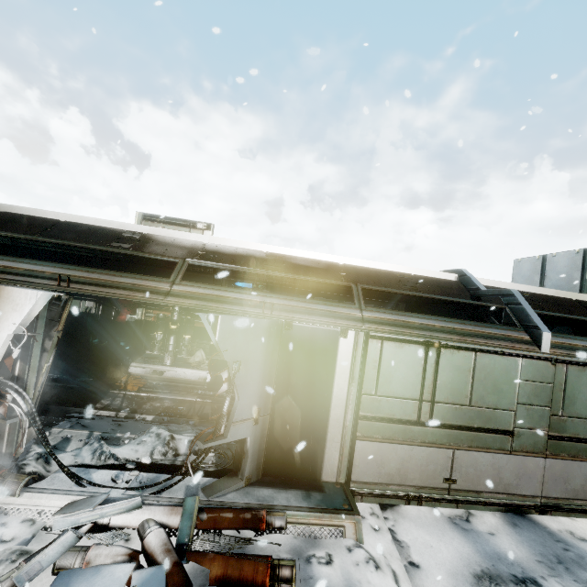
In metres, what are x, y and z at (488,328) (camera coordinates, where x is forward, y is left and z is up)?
(5.99, -3.98, -0.72)

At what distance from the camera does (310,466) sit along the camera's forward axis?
513 cm

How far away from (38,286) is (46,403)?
186 inches

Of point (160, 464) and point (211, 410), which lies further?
point (211, 410)

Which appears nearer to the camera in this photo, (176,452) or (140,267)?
(176,452)

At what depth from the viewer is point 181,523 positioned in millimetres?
3846

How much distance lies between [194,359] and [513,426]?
10667 mm

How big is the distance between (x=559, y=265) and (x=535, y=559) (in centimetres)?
1307

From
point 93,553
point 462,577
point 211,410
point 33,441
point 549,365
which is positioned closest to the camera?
point 93,553

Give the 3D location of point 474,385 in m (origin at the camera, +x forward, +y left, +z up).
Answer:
(5.29, -3.27, -1.66)

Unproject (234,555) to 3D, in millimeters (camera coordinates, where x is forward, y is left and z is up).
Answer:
(3377, 681, -3013)

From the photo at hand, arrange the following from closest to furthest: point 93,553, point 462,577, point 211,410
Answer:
point 93,553
point 462,577
point 211,410

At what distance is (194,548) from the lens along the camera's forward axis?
11.4 feet

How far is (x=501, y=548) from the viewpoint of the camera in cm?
445

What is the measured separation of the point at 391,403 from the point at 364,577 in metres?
2.34

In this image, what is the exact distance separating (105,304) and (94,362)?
3.57 metres

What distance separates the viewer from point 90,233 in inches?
280

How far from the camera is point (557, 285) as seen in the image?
1301 cm

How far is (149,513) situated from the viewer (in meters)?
3.90

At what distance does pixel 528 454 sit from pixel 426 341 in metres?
2.85

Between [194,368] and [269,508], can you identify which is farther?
[194,368]

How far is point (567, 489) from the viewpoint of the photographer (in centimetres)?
544

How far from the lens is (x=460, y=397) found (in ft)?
17.3
